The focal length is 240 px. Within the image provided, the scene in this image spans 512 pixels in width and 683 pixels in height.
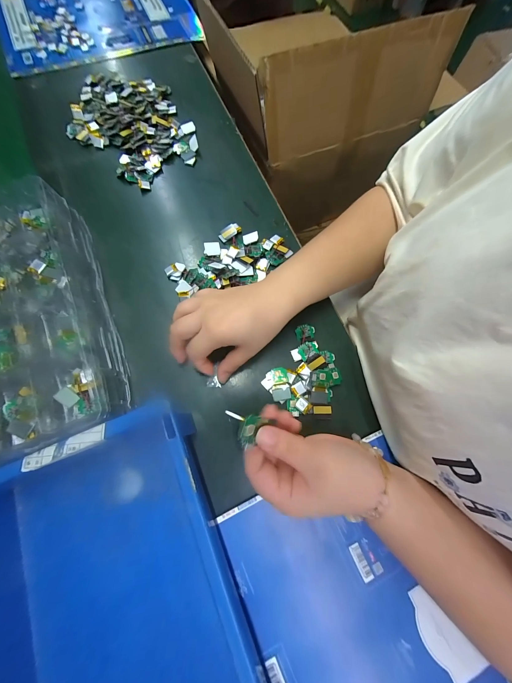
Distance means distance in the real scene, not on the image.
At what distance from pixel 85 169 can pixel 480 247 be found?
1.721ft

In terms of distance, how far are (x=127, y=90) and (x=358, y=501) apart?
690mm

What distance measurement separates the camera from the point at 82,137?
401 mm

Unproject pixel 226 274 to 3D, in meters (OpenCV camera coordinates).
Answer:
(-0.039, -0.087, 0.320)

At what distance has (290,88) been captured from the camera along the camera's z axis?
398 millimetres

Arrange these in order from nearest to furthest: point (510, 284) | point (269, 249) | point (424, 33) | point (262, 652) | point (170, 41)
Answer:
point (510, 284), point (262, 652), point (269, 249), point (424, 33), point (170, 41)

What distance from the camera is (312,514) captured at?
191mm

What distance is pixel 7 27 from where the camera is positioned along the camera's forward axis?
1.578ft

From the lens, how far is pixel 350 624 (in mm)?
236

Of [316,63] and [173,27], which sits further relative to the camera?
[173,27]

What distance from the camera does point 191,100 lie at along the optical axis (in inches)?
17.71

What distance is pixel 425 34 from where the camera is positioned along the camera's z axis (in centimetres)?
40.3

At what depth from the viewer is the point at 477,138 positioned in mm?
195

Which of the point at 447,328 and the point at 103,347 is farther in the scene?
the point at 103,347

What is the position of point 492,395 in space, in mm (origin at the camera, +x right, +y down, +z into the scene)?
(149, 34, 155)

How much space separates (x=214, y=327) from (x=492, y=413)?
220 millimetres

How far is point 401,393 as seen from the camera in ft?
0.714

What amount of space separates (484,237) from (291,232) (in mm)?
245

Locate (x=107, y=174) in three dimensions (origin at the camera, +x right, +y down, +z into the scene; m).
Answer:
(-0.239, -0.267, 0.392)

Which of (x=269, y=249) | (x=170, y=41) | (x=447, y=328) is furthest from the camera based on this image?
(x=170, y=41)

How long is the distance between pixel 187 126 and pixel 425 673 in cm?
75.1

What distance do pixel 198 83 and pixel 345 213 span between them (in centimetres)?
42.4

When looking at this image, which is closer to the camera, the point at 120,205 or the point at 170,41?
the point at 120,205
